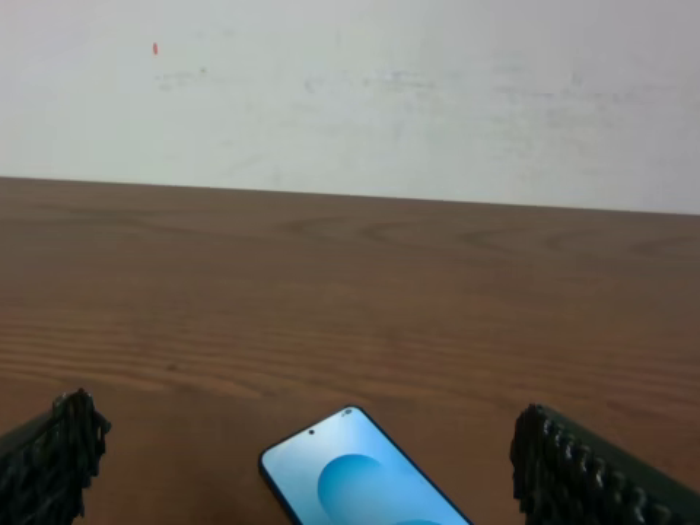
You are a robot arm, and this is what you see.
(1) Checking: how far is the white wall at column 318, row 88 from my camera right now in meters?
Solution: 0.551 meters
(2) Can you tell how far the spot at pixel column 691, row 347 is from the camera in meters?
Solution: 0.408 meters
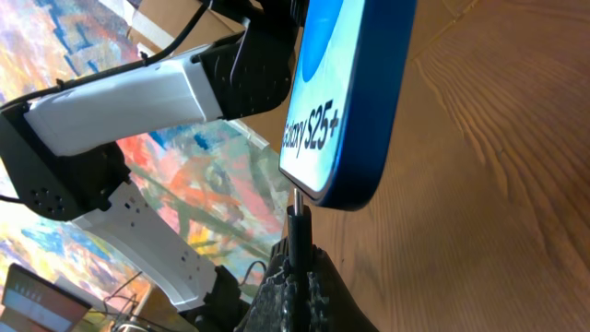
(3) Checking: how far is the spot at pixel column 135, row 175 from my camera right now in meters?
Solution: 1.114 meters
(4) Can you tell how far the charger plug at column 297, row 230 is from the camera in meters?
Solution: 0.084 meters
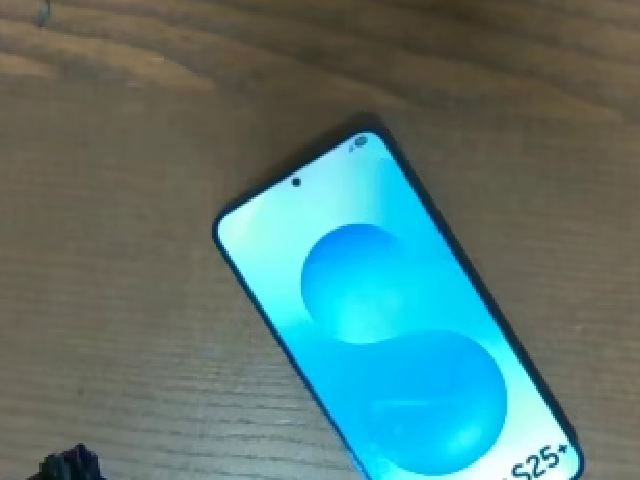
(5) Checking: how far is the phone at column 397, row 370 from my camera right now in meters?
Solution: 0.248 meters
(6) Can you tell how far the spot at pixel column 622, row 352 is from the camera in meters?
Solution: 0.252 meters
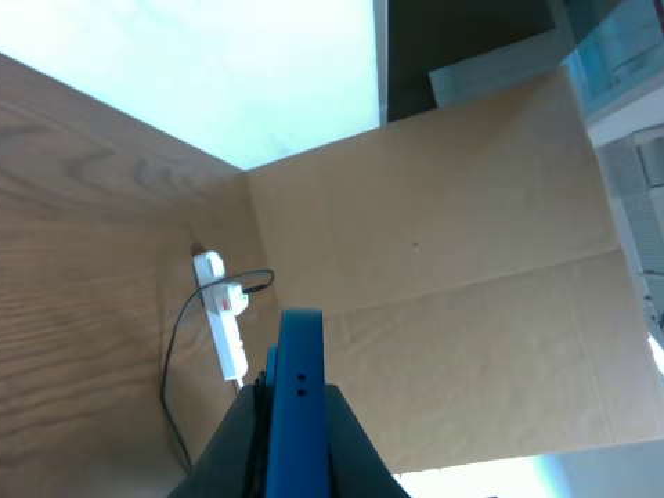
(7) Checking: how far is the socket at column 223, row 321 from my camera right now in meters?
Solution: 0.696 meters
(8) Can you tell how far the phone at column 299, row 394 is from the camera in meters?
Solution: 0.079 meters
